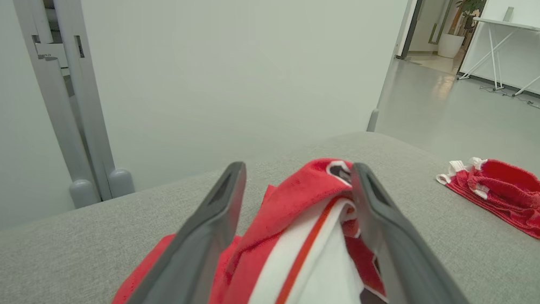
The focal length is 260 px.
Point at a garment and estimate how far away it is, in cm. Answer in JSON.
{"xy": [497, 185], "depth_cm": 36.6}
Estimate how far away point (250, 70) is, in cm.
63.5
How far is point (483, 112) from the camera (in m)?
2.223
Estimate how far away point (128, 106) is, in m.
0.498
